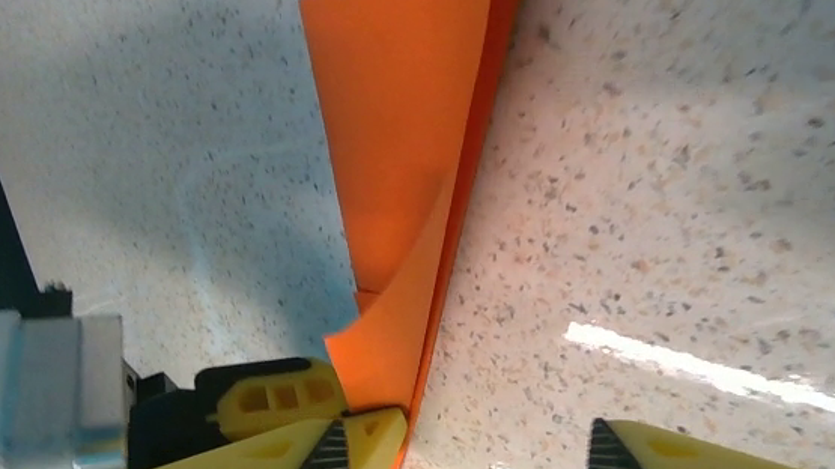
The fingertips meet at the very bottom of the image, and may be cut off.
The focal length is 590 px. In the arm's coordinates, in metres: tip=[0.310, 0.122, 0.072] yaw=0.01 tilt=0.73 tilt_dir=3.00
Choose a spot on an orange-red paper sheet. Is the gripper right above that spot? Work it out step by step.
Orange-red paper sheet: pixel (408, 50)
Where the gripper would land: (648, 303)
Gap right in the picture ≈ -0.068 m
Gap up in the picture ≈ 0.056 m
Picture right, in the arm's axes = (cos(yaw), sin(yaw)) = (cos(0.01), sin(0.01)) = (1.000, 0.010)
Picture up, in the arm's axes = (-sin(yaw), cos(yaw)) = (-0.010, 1.000)
Move = gap right × picture right + gap up × picture up = -0.068 × (1.000, 0.010) + 0.056 × (-0.010, 1.000) = (-0.069, 0.055) m
Goal = tip + move = (0.310, 0.122) + (-0.069, 0.055) = (0.241, 0.177) m
Distance to move = √((-0.069)² + 0.055²) = 0.088 m
Lined up (within 0.02 m)? 0.088 ≥ 0.02, so no
